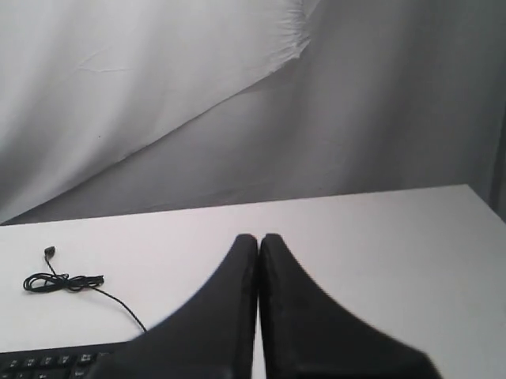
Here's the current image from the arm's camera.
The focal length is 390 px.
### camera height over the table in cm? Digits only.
36.2

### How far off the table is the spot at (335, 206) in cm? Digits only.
0.0

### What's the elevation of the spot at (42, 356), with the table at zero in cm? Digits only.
2.3

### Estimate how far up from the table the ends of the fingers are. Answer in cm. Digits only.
27.9

